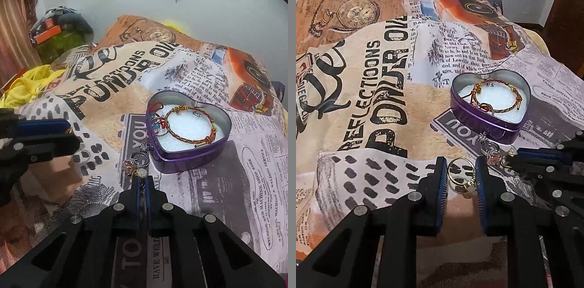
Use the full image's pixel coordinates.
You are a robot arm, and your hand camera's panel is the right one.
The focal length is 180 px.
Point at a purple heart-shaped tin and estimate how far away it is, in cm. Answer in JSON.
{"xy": [485, 120], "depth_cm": 18.8}
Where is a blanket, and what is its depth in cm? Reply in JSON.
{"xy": [368, 92], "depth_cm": 20.7}
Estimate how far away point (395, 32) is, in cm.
26.6
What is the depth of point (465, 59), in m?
0.280
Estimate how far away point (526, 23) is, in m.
1.848
